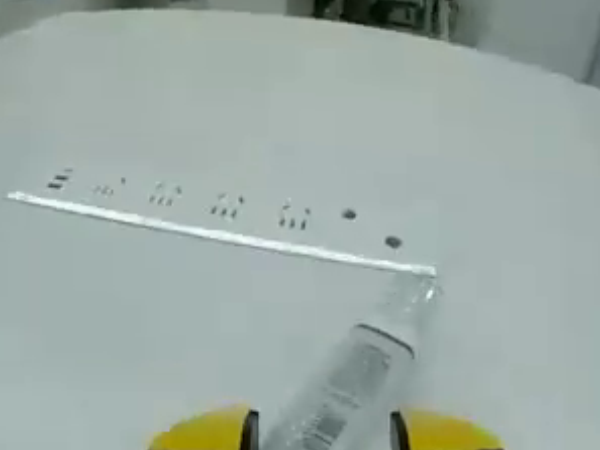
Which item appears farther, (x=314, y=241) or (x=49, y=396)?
(x=314, y=241)

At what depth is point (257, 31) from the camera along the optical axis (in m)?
0.658

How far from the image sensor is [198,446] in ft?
0.313

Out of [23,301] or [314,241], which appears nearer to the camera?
[23,301]

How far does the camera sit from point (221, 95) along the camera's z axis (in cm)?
42.9

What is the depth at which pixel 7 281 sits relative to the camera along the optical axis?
210 mm

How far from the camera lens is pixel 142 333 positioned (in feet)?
0.653

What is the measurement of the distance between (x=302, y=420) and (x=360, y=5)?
10.155 feet

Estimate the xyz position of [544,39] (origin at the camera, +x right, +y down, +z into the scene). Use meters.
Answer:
(1.332, -1.036, 1.918)

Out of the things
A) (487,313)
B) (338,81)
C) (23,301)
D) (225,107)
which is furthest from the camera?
(338,81)

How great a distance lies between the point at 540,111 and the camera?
52.5 centimetres

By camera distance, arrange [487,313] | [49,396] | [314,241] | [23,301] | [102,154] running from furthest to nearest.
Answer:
[102,154]
[314,241]
[487,313]
[23,301]
[49,396]

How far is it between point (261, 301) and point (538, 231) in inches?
8.79

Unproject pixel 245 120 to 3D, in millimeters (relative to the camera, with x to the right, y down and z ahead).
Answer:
(-51, -98, 389)

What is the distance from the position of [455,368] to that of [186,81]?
0.404m

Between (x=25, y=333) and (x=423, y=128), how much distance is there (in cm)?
38.6

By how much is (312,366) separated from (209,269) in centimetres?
8.3

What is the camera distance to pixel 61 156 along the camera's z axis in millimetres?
316

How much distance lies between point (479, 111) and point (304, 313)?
15.12 inches

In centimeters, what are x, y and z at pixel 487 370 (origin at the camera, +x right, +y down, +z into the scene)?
(9.8, 7.7, 20.0)

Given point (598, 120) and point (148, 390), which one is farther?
point (598, 120)

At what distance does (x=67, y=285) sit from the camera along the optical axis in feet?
0.708

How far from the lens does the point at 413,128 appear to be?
412 millimetres
